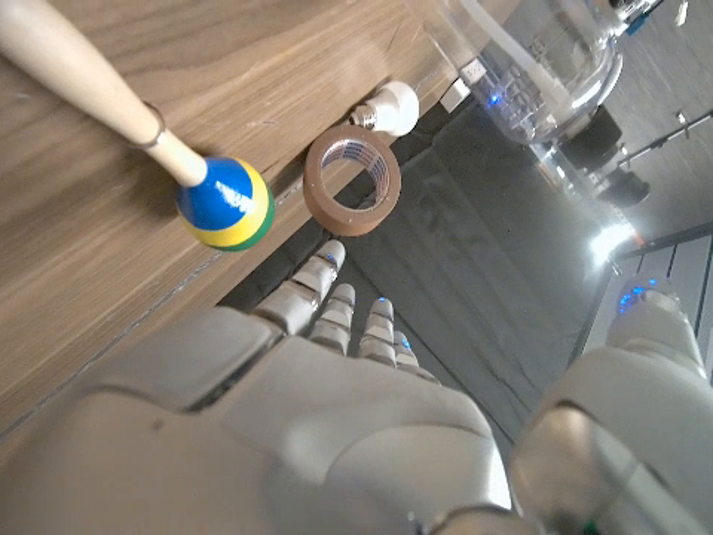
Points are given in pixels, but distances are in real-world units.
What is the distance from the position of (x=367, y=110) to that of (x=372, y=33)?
109 mm

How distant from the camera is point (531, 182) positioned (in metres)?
1.087

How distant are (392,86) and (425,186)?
513mm

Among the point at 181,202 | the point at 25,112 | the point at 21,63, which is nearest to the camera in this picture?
the point at 21,63

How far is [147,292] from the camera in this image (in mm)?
350

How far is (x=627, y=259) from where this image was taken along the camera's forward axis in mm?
2162

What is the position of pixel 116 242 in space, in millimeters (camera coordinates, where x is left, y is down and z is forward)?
(151, -14, 241)

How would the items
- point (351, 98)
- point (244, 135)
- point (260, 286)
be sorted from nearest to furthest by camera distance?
point (244, 135), point (351, 98), point (260, 286)

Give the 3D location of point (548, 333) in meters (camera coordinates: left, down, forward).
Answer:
(-0.594, 0.188, 0.942)

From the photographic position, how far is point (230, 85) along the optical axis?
0.662ft

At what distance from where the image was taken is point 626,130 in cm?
174.6

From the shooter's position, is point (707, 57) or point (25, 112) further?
point (707, 57)

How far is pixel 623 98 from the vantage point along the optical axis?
1.671m

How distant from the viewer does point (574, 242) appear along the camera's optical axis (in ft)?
3.606

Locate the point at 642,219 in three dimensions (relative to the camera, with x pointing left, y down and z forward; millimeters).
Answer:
(-1905, -301, 1966)

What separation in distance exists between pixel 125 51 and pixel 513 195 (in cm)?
108.8

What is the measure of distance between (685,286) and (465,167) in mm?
1726

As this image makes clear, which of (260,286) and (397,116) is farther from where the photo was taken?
(260,286)

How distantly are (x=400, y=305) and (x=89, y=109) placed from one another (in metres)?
0.693

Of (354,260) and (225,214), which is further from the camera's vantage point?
(354,260)

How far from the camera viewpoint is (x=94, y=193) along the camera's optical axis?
189 mm

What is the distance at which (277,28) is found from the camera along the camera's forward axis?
0.637ft

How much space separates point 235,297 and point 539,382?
818mm
